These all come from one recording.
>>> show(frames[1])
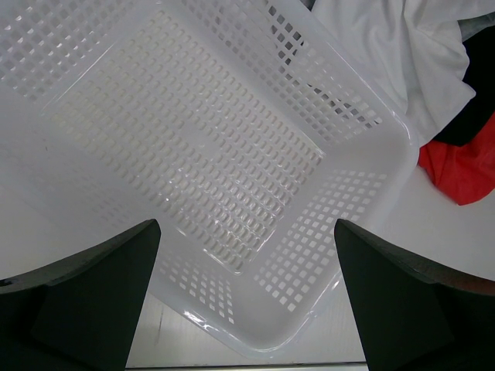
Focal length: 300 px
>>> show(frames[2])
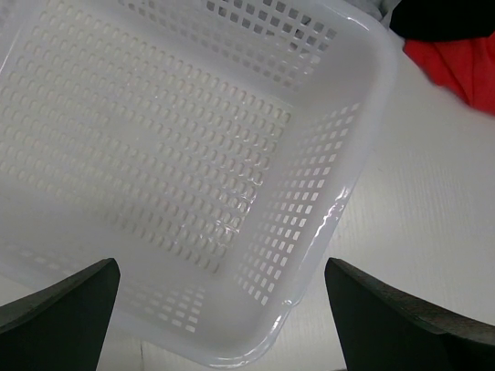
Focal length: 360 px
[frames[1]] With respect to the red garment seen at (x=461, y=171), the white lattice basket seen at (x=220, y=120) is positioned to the left in the frame.
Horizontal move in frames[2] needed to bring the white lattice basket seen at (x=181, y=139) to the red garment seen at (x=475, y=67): right.
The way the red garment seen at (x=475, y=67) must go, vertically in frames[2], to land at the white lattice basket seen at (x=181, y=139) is down.
